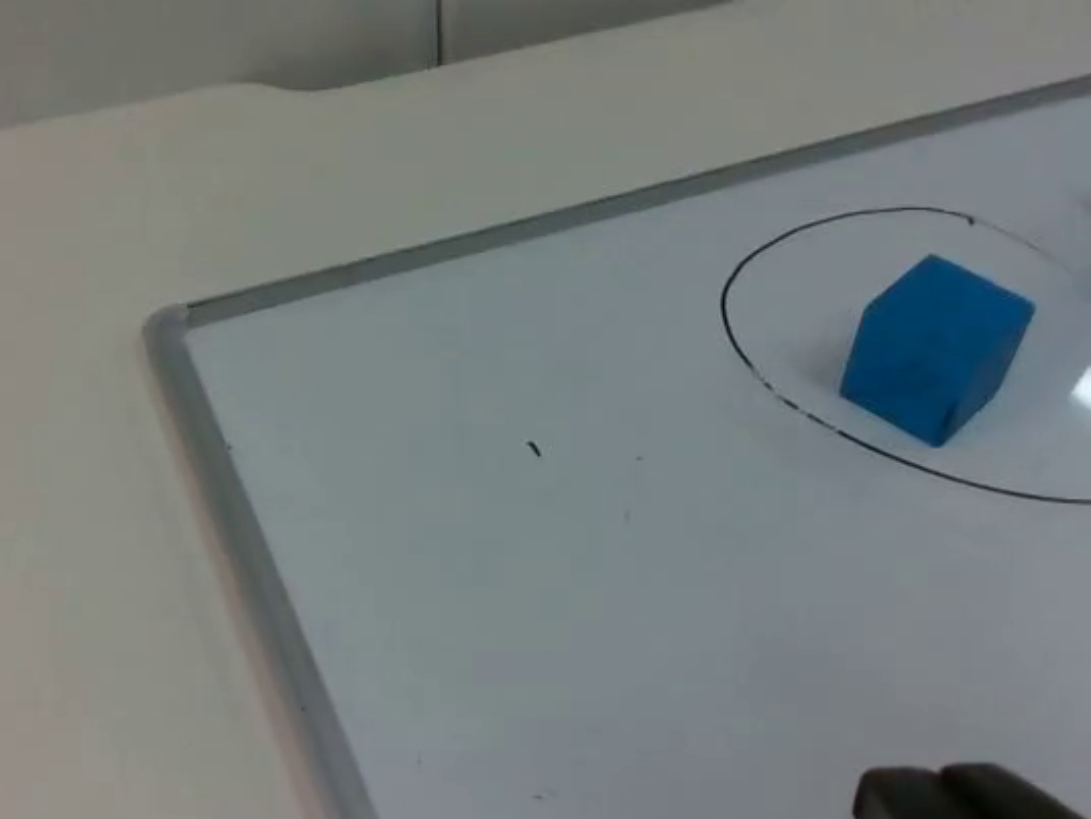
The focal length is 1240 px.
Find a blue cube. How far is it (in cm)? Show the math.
Position in the image: (937, 349)
Endpoints: (893, 425), (970, 272)
Size in pixels = √((970 − 893)² + (425 − 272)²) = 171 px
Physical size ≈ 6.9 cm
Distance from the camera = focal length × physical size / size in pixels = 1240 × 6.9 / 171 = 50.0 cm
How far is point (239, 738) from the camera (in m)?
0.435
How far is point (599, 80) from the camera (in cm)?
73.8
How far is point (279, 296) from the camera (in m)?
0.596
